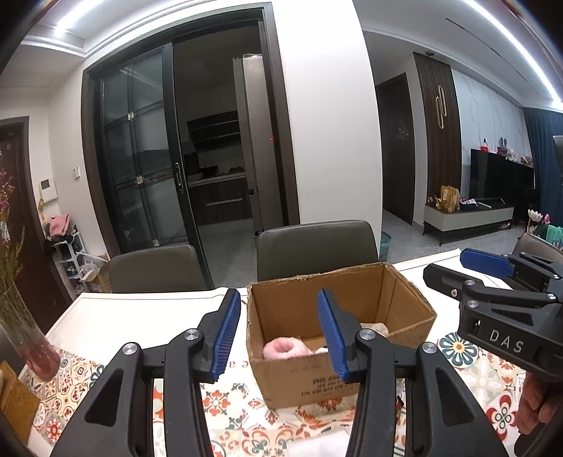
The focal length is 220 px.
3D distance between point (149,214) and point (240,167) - 214.6 centimeters
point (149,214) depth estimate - 140.5 centimeters
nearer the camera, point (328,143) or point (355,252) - Point (355,252)
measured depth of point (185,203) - 136.4 centimeters
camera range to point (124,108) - 105.9 centimeters
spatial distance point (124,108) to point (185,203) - 92.5 centimeters
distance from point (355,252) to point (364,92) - 109.2 centimeters
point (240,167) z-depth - 328.7 centimeters
